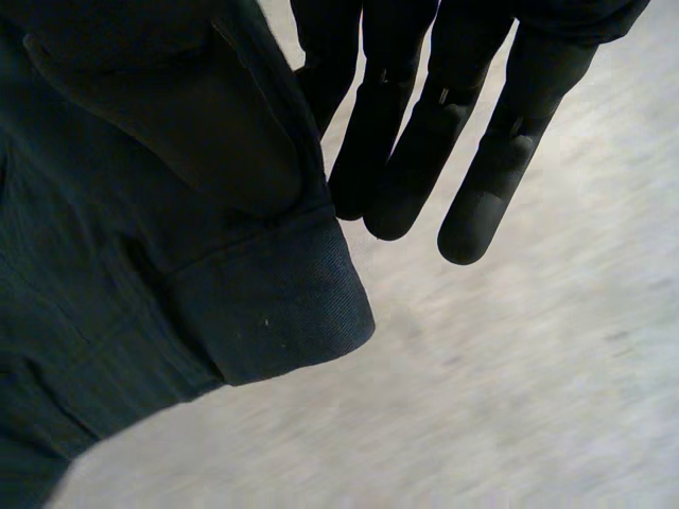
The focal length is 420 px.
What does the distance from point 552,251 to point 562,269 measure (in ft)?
0.100

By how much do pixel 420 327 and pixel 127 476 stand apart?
1.242 feet

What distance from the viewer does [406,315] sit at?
0.551m

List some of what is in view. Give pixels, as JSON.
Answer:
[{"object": "garment", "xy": [266, 308]}]

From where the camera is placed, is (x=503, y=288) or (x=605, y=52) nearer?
(x=503, y=288)

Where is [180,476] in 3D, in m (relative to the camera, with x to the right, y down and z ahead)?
(-0.169, 0.246, 0.452)

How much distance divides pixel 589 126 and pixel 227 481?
758 millimetres

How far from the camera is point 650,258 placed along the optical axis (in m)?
0.660

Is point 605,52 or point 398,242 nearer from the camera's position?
point 398,242

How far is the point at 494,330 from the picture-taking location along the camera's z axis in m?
0.572

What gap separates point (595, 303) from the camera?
61.6 cm

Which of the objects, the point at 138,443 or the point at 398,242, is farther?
the point at 398,242

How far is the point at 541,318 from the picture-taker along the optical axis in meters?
0.593

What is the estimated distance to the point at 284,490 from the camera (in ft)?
1.541

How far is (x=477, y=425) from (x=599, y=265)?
0.317m

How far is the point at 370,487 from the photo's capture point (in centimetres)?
48.9

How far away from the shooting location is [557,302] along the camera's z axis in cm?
60.4

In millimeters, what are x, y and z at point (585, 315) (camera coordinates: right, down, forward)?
(365, 95, 608)
